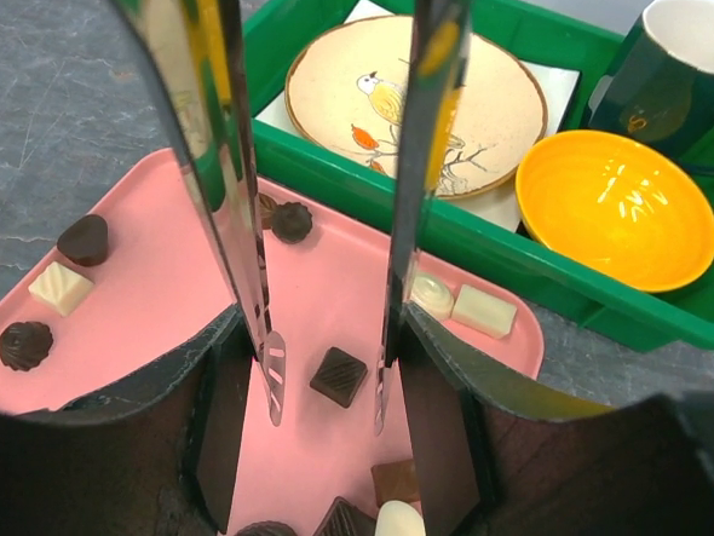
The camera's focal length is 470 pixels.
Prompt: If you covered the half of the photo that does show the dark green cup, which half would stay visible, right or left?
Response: left

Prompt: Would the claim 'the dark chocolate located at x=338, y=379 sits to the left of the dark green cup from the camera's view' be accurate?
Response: yes

